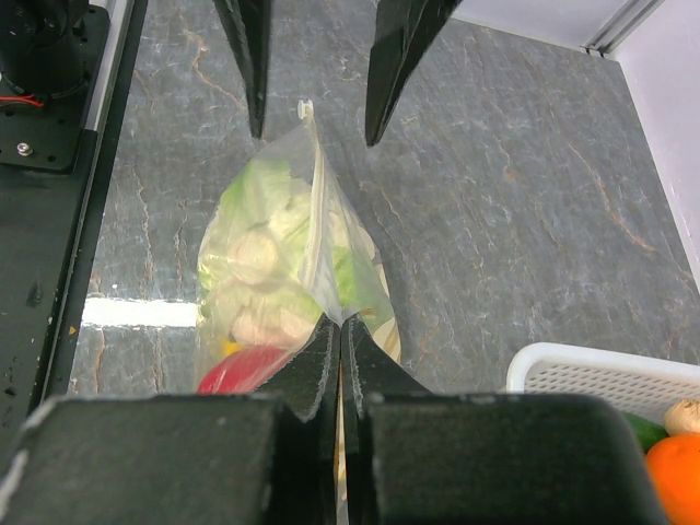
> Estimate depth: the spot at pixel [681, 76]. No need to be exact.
The depth is 616 mm.
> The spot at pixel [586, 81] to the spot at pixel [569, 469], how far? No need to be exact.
I'd say 771 mm.
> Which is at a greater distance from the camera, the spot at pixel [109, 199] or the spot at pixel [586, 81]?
Looks like the spot at pixel [586, 81].
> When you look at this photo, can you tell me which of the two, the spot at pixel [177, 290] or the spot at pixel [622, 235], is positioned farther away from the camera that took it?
The spot at pixel [622, 235] is further.
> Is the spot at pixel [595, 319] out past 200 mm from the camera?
yes
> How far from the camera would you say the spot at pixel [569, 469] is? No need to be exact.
Its depth is about 31 mm.
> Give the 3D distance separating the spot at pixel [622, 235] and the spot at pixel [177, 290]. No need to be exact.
Around 537 mm.
